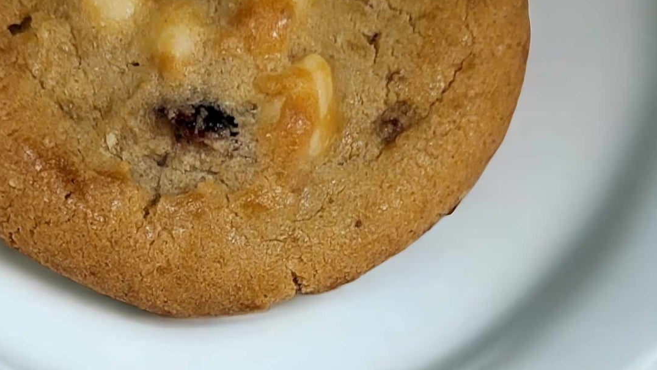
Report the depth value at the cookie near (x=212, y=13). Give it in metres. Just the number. 0.214
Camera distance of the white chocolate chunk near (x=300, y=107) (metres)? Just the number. 0.211
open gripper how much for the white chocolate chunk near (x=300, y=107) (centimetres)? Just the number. 1.0
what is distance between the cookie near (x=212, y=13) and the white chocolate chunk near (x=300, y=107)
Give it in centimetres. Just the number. 1.8
